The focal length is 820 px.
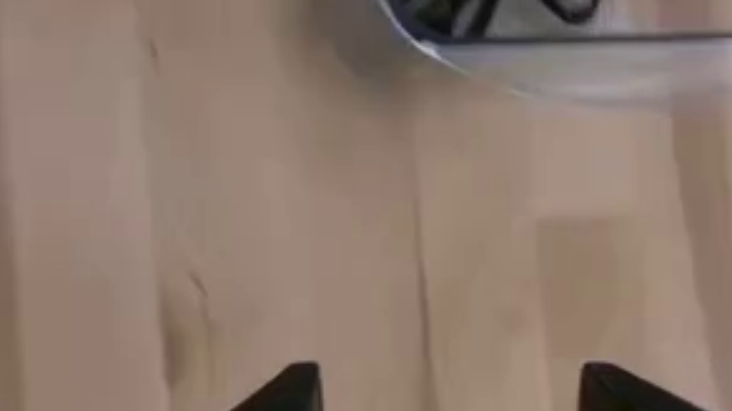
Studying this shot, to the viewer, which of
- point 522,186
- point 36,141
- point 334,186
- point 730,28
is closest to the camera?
point 36,141

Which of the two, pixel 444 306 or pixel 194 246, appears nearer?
pixel 194 246

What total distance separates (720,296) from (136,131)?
0.781 ft

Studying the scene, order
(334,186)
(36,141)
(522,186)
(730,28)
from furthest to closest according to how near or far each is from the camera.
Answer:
(730,28) > (522,186) > (334,186) > (36,141)

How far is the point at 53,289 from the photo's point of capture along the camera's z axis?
10.04 inches

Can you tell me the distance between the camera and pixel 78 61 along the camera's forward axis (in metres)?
0.263

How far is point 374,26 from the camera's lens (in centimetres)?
29.4

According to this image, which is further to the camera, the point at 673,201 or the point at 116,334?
the point at 673,201

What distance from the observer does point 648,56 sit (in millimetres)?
328

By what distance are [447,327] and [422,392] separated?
2.5 cm

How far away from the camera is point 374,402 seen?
282 mm

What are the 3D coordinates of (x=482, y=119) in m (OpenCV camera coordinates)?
(0.044, -0.032, 0.303)

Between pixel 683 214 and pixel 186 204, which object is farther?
pixel 683 214

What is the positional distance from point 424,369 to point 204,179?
10.2cm

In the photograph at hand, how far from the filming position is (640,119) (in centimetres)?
32.4

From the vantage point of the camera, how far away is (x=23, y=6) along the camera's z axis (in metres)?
0.260

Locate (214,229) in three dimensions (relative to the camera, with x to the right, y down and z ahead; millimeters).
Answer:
(-50, 8, 271)

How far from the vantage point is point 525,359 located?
301 millimetres

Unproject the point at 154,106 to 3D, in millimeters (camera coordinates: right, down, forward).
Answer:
(-69, -32, 269)

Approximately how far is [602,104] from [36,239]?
213 mm

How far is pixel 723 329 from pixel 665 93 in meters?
0.100

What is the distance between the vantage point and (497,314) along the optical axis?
0.980 feet

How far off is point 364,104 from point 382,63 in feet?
0.053
